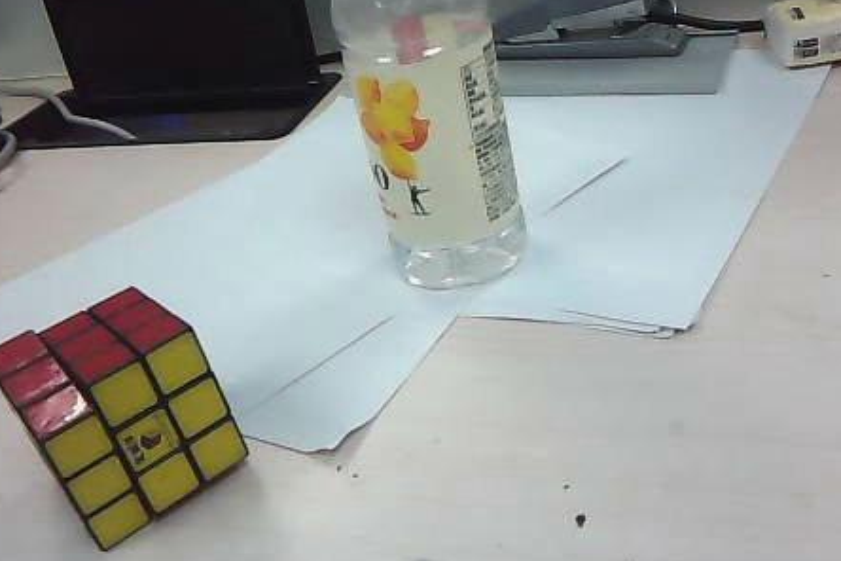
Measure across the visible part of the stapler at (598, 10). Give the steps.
True size ≈ 11.5 cm
Endpoints: (507, 15), (673, 6)
Size in the image = √((673 - 507)² + (15 - 6)²) = 166 px
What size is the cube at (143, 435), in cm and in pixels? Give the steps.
True size ≈ 7.8 cm
Endpoints: (69, 316), (183, 500)
Size in the image = √((183 - 69)² + (500 - 316)²) = 216 px
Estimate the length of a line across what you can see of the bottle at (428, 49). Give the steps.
True size ≈ 5.9 cm
Endpoints: (345, 63), (491, 39)
Size in the image = √((491 - 345)² + (63 - 39)²) = 148 px
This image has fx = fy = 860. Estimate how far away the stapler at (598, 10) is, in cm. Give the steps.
Depth = focal length · true size / size in the image = 860 · 11.5 / 166 = 59.6 cm
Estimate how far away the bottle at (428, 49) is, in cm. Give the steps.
Depth = focal length · true size / size in the image = 860 · 5.9 / 148 = 34.3 cm
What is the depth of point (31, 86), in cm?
77.1
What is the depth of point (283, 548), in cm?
28.4
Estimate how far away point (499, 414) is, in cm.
32.0
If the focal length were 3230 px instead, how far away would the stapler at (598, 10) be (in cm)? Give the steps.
Depth = focal length · true size / size in the image = 3230 · 11.5 / 166 = 223.8 cm
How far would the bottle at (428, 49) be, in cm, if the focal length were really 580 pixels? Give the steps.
Depth = focal length · true size / size in the image = 580 · 5.9 / 148 = 23.1 cm
